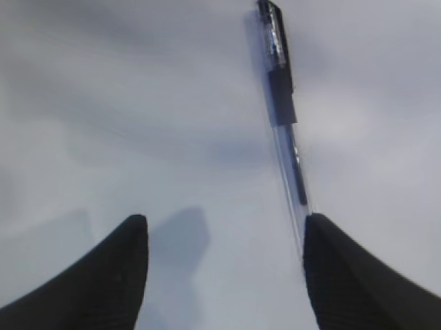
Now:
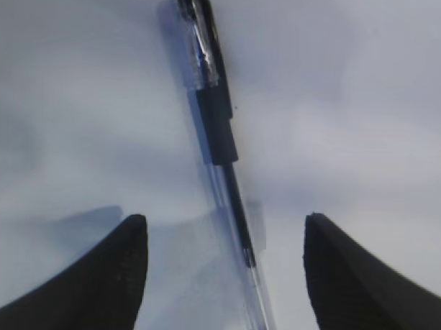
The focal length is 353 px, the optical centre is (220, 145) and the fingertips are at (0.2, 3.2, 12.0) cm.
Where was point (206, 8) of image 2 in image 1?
[279, 15]
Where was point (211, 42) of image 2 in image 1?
[282, 37]
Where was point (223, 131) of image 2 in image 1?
[286, 101]
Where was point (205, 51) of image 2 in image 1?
[276, 44]
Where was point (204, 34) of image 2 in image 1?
[277, 32]
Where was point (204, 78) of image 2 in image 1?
[275, 62]
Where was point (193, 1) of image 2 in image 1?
[271, 10]
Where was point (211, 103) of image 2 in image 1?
[279, 80]
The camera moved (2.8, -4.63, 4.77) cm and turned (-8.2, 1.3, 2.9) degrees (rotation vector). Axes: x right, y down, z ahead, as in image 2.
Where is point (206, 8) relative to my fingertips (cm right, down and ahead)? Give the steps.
In image 1: (279, 15)
Lens distortion: small
Without the rotation = (279, 15) rotated by (8.2, -1.3, -2.9) degrees = (266, -48)
Disparity in x = 266 - 206 = 60 px
Pixels from centre = 266 - 220 = 46 px
Depth = (focal length × move right - pixels from centre × move ahead) / disparity = (353 × 2.8 - 46 × 4.77) / 60 = (988.4 - 219.42) / 60 = 768.98 / 60 = 12.8 cm
Right of the camera = (x - centre x) × depth / focal length = (206 - 220) × 12.8 / 353 = -0.5 cm
Down from the camera = (y - centre y) × depth / focal length = (8 - 145) × 12.8 / 353 = -5.0 cm
From the fingertips = (right, down, depth) - fingertips = (-0.5, -5.0, 12.8) - (0.2, 3.2, 12.0) = (-0.7, -8.2, 0.8) cm
If I closed now, would that point be between the fingertips? no
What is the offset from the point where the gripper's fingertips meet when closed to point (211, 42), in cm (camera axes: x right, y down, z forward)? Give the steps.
In image 1: (282, 37)
Lens distortion: small
Without the rotation = (282, 37) rotated by (8.2, -1.3, -2.9) degrees = (270, -24)
Disparity in y = -24 - 42 = -66 px
Pixels from centre = -24 - 145 = -169 px
Depth = (focal length × move down - pixels from centre × move ahead) / disparity = (353 × (-4.63) - (-169) × 4.77) / (-66) = (-1634.39 - (-806.13)) / (-66) = -828.26 / (-66) = 12.5 cm
Right of the camera = (x - centre x) × depth / focal length = (211 - 220) × 12.5 / 353 = -0.3 cm
Down from the camera = (y - centre y) × depth / focal length = (42 - 145) × 12.5 / 353 = -3.6 cm
From the fingertips = (right, down, depth) - fingertips = (-0.3, -3.6, 12.5) - (0.2, 3.2, 12.0) = (-0.5, -6.8, 0.5) cm
If I closed now, would that point be between the fingertips? no
